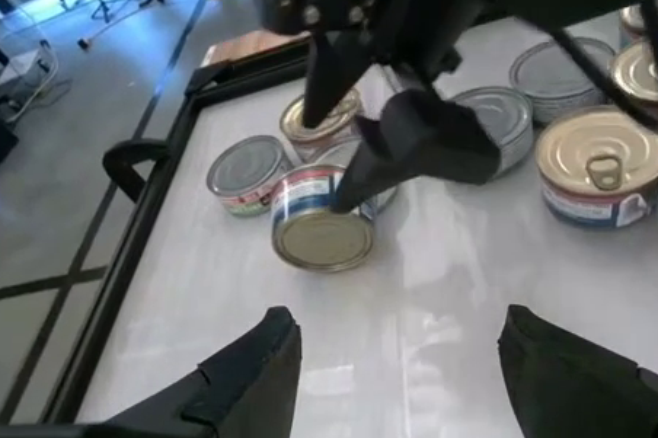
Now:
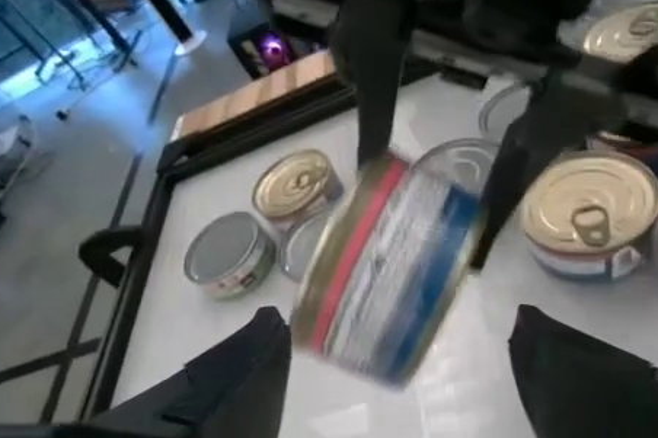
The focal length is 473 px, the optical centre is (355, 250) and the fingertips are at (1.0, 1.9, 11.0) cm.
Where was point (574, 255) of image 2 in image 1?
[584, 197]
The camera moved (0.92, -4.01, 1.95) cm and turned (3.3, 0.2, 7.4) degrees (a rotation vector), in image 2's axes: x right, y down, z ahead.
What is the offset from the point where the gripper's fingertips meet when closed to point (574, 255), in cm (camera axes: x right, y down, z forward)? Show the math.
In image 1: (584, 197)
Lens distortion: small
Without the rotation = (584, 197) rotated by (-3.3, -0.2, -7.4) degrees = (574, 196)
Shift in y = 196 - 255 = -59 px
Pixels from centre = 196 - 250 = -54 px
Depth = (focal length * move down - pixels from centre * move ahead) / shift = (473 * (-4.01) - (-54) * 1.95) / (-59) = (-1896.73 - (-105.3)) / (-59) = -1791.43 / (-59) = 30.4 cm
Right of the camera = (x - centre x) * depth / focal length = (574 - 355) * 30.4 / 473 = 14.1 cm
Down from the camera = (y - centre y) * depth / focal length = (255 - 250) * 30.4 / 473 = 0.3 cm
From the fingertips = (right, down, depth) - fingertips = (14.1, 0.3, 30.4) - (1.0, 1.9, 11.0) = (13.1, -1.6, 19.4) cm
If I closed now, would that point be between the fingertips? no
